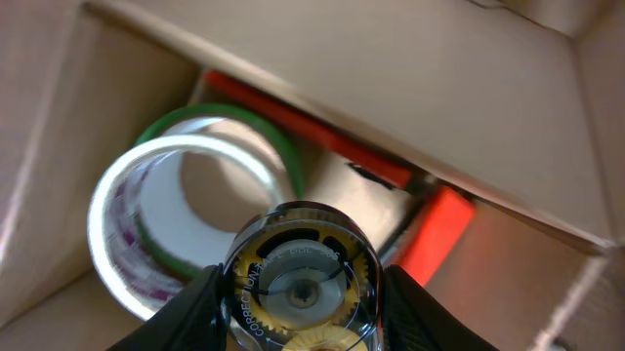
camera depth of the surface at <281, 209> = 0.09 metres.
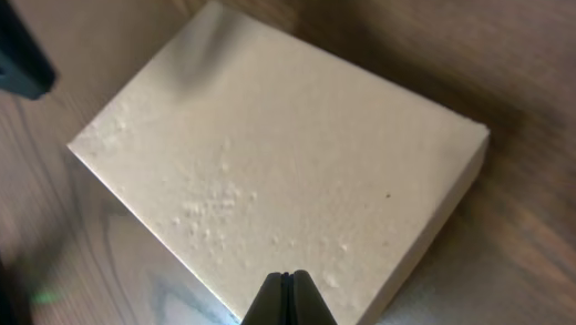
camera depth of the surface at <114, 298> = 0.35 metres.
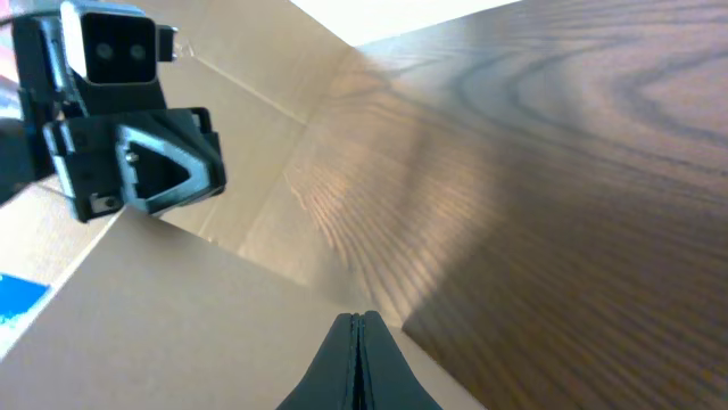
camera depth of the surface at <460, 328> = 0.27 metres.
